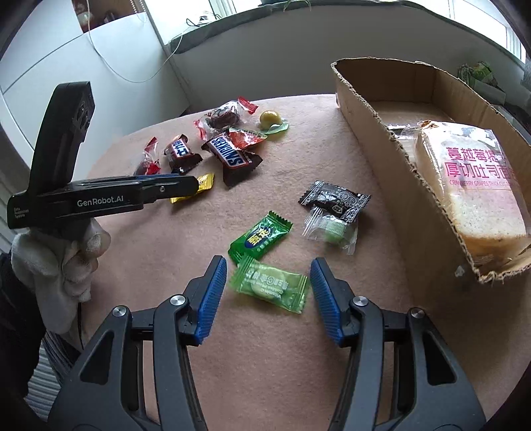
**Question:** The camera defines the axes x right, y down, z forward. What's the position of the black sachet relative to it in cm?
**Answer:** [4.9, -0.8, 14.1]

